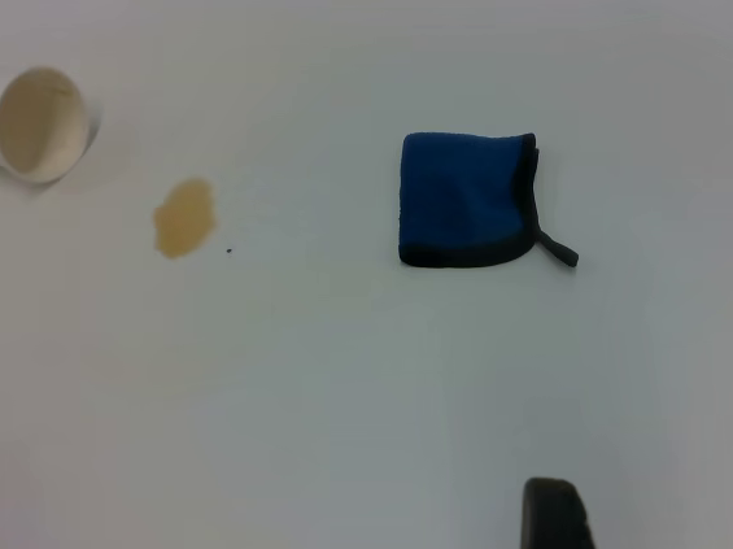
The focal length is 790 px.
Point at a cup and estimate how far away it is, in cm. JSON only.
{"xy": [42, 125], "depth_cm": 64.1}
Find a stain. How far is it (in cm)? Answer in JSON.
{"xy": [184, 218], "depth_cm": 61.7}
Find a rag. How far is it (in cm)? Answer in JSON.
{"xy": [465, 199], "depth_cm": 60.0}
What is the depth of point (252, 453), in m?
0.509
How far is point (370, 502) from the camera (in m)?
0.488
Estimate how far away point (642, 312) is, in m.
0.552
